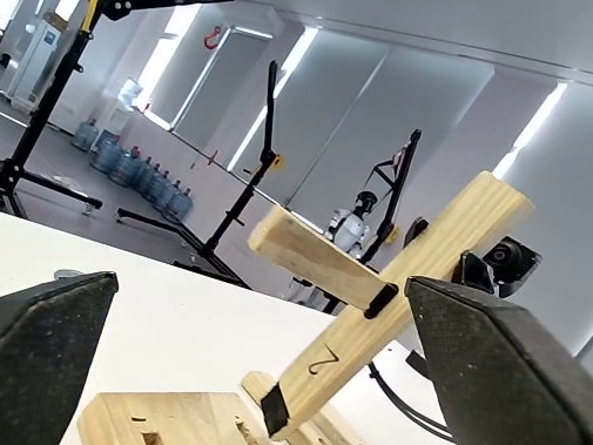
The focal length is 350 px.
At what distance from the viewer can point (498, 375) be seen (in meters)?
0.063

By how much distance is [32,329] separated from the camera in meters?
0.060

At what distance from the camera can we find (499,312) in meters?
0.069

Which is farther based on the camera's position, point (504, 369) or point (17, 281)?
point (17, 281)

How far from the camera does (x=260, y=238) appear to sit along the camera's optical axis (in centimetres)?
17.8

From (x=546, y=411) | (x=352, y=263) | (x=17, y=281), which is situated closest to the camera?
(x=546, y=411)

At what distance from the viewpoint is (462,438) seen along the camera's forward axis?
71 mm

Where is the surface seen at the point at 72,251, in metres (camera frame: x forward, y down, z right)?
(0.410, 0.035, -0.270)

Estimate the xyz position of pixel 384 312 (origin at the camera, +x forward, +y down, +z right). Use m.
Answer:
(0.248, 0.063, 0.061)

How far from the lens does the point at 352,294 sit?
0.757 feet

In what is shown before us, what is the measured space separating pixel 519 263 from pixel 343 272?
0.523 ft

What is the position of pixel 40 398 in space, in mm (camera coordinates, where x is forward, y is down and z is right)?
(60, 33, -48)

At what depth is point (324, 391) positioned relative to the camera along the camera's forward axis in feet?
0.827

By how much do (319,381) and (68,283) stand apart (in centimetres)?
21.7

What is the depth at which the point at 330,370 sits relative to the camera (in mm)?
253

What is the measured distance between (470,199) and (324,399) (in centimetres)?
17.6

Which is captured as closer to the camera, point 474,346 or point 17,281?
point 474,346

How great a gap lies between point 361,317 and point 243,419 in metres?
0.123

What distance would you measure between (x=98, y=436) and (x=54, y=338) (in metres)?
0.172

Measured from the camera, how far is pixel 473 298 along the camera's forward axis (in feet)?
0.250

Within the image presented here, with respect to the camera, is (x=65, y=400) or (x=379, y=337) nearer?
(x=65, y=400)

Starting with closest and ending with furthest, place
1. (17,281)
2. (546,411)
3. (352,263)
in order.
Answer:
(546,411)
(352,263)
(17,281)
